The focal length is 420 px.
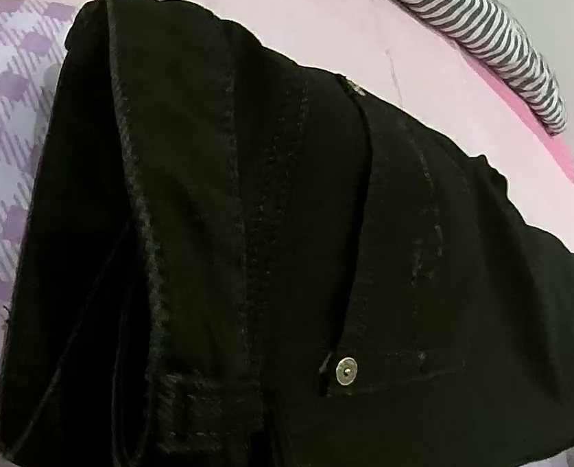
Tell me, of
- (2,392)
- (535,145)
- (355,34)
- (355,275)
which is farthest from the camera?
(535,145)

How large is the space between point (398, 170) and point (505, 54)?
44.6cm

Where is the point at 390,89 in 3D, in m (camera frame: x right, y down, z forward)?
(0.076, -0.104, 0.286)

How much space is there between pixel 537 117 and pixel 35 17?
0.706 m

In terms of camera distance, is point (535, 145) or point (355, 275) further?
point (535, 145)

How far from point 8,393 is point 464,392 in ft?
0.639

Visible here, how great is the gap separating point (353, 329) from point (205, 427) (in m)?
0.083

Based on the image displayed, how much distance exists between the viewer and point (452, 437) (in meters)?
0.178

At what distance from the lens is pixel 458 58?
429 mm

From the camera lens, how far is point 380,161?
160 millimetres

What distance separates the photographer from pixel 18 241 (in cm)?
11.2

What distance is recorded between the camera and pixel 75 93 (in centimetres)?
12.6

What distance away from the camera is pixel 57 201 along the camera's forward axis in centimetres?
12.0

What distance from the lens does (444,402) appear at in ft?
0.582

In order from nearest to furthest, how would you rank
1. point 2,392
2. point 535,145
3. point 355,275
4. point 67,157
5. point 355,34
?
point 2,392 → point 67,157 → point 355,275 → point 355,34 → point 535,145

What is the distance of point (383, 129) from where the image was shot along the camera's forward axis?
165 mm

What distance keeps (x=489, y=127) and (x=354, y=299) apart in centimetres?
34.8

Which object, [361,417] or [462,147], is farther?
[462,147]

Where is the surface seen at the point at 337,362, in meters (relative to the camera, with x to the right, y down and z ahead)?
(0.019, 0.045, 0.146)

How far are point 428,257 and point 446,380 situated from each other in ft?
0.193

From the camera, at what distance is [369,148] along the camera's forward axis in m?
0.158

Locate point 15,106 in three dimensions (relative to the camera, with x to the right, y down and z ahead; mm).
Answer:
(-95, -50, 126)
